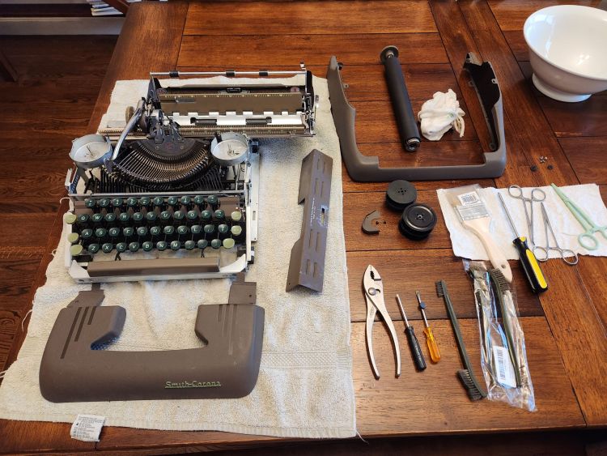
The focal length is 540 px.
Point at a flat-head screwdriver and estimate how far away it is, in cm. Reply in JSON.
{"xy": [412, 340], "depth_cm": 73.4}
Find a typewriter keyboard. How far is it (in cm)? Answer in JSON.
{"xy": [155, 223], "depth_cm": 80.6}
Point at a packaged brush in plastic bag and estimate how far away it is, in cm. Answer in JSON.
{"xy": [501, 337], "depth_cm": 74.2}
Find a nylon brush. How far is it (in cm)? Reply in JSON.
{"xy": [461, 347], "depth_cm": 73.1}
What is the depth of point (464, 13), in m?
1.146
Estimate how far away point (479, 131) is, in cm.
94.9
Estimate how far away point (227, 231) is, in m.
0.801
